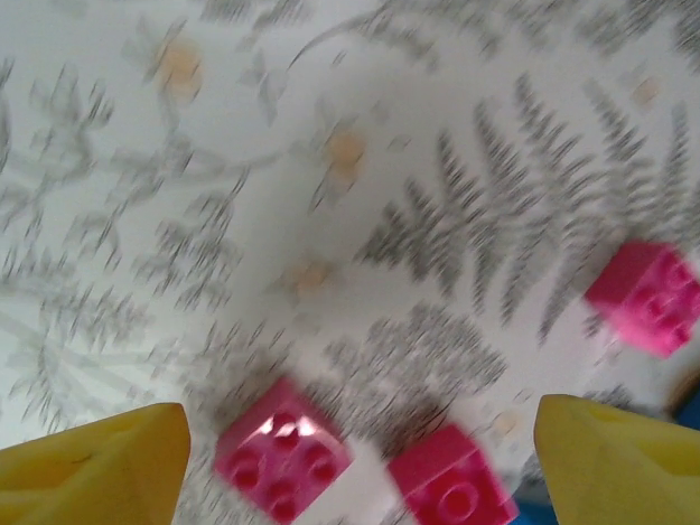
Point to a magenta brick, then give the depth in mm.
(453,490), 144mm
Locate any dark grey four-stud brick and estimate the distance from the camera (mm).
I don't see any dark grey four-stud brick in this image.
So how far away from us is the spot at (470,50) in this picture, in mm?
154mm
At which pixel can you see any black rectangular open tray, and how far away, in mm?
I don't see the black rectangular open tray anywhere in the frame.
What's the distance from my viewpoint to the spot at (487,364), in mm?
167mm
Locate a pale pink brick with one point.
(282,451)
